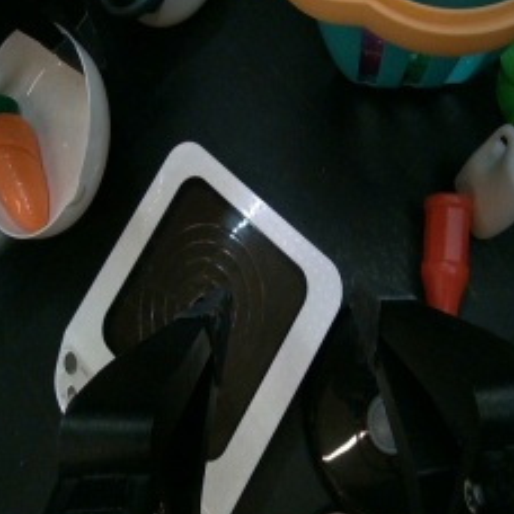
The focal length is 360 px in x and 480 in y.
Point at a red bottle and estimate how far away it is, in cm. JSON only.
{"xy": [447, 249], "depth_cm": 23.4}
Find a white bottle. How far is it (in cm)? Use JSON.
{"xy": [508, 174], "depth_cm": 20.9}
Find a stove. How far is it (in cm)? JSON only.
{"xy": [210, 271], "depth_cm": 25.5}
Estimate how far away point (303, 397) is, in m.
0.245
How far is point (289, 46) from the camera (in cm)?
32.2
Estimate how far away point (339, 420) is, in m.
0.232
